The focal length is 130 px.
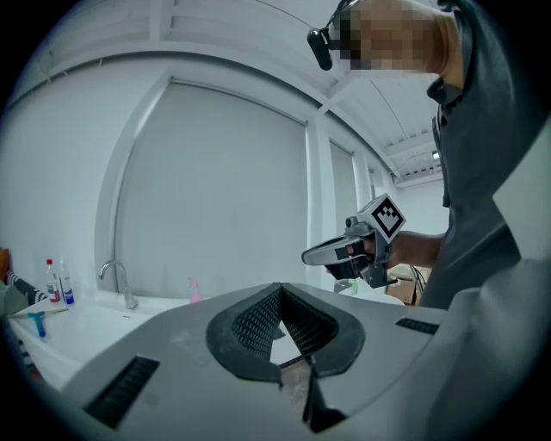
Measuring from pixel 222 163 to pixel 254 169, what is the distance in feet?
0.851

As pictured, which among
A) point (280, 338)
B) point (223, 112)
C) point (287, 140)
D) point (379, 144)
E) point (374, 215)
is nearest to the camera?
point (374, 215)

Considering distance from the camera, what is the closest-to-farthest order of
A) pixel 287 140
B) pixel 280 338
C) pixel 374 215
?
pixel 374 215 → pixel 280 338 → pixel 287 140

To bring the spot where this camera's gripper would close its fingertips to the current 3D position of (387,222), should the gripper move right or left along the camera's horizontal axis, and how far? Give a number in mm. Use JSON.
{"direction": "right", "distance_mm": 178}

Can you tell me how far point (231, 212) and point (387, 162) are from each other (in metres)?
2.983

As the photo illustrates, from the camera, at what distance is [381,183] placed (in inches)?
82.01

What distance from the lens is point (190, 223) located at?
0.773 m

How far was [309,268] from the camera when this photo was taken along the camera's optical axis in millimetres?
1184

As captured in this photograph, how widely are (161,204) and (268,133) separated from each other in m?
1.085

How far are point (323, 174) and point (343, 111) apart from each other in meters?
1.063

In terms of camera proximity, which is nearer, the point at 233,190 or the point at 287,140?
the point at 233,190

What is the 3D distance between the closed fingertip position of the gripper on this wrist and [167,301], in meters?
0.809

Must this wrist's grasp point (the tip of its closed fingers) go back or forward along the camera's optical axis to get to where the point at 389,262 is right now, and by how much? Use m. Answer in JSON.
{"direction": "forward", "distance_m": 0.078}

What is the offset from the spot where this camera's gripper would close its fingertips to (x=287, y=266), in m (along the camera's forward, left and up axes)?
(0.990, -0.077, -0.344)

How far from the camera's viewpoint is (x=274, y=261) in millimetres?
1045

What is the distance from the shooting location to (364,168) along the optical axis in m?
1.665

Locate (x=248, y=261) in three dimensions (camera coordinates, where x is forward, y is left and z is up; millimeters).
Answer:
(941, 218, -303)

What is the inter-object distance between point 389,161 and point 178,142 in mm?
3266

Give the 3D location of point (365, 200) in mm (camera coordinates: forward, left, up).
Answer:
(1643, -1260, 301)

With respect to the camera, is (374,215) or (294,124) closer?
(374,215)

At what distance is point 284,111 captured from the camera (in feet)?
3.952

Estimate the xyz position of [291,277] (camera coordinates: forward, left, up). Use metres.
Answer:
(1.111, -0.126, -0.510)

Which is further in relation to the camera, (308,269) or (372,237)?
(308,269)

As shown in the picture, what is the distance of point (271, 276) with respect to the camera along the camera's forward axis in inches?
40.18

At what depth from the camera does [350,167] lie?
1.759m

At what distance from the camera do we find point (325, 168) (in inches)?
47.56

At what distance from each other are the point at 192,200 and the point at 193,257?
1.277 feet
